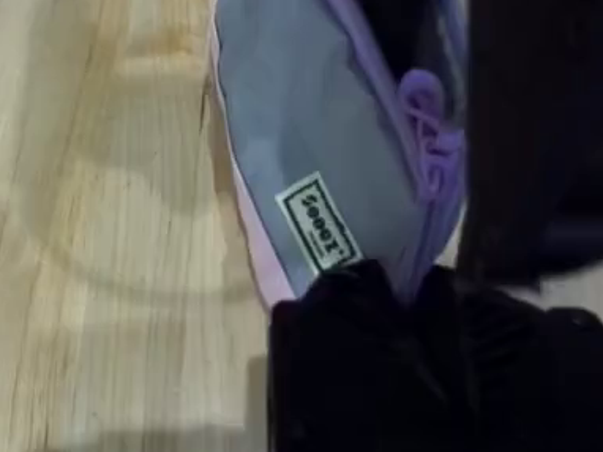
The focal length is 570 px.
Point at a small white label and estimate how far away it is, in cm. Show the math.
Pixel: (327, 241)
Opposite edges: (296, 237), (338, 214)
Span in pixels = √((338 - 296)² + (237 - 214)²) = 48 px
Physical span ≈ 1.9 cm
Distance from the camera = focal length · physical span / span in pixels = 570 · 1.9 / 48 = 22.6 cm
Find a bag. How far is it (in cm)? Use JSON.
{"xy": [348, 146], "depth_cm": 20.7}
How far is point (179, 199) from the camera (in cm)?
28.2
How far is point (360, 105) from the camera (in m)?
0.200
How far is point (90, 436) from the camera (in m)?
0.239
